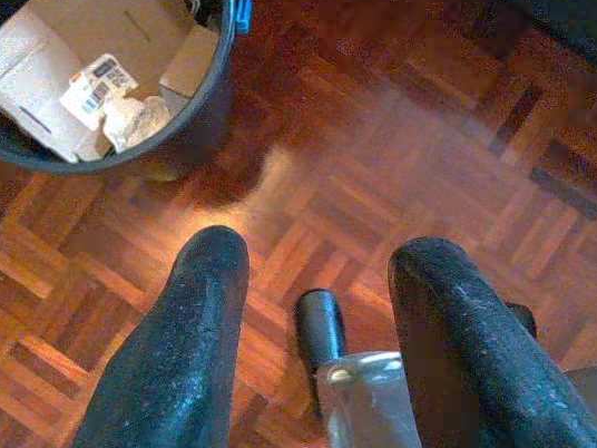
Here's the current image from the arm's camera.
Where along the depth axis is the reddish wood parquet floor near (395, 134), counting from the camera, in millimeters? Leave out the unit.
674
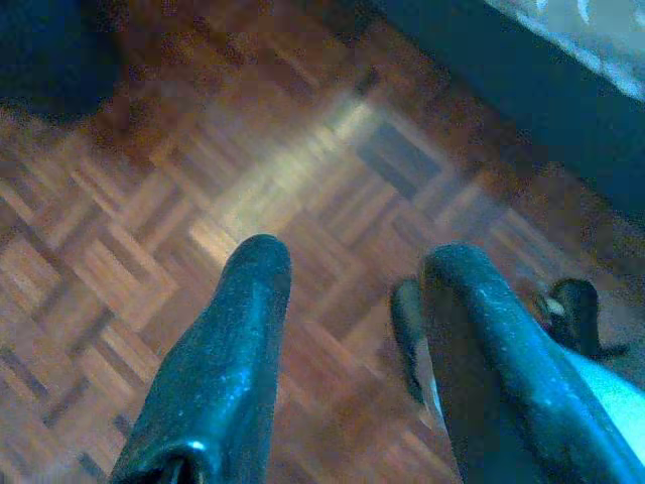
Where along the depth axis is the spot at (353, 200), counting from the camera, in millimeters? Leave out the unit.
663
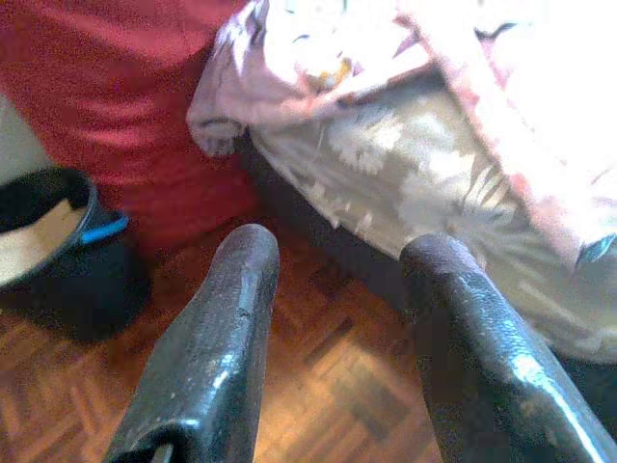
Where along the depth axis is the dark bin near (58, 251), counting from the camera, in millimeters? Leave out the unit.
616
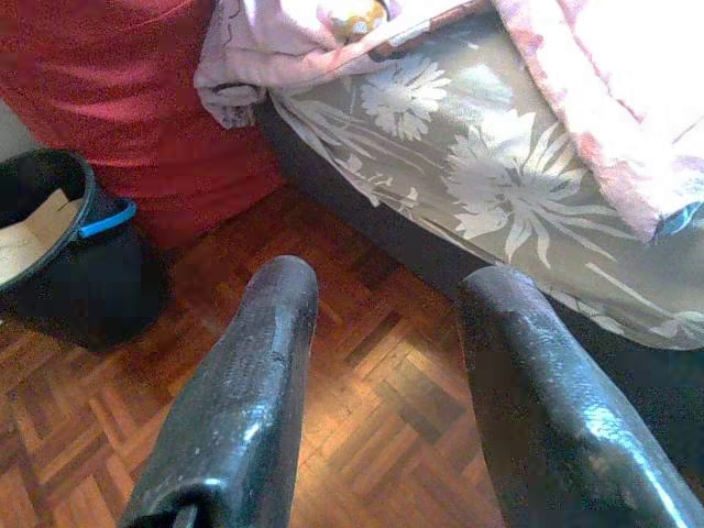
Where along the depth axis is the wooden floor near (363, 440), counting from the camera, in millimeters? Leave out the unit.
672
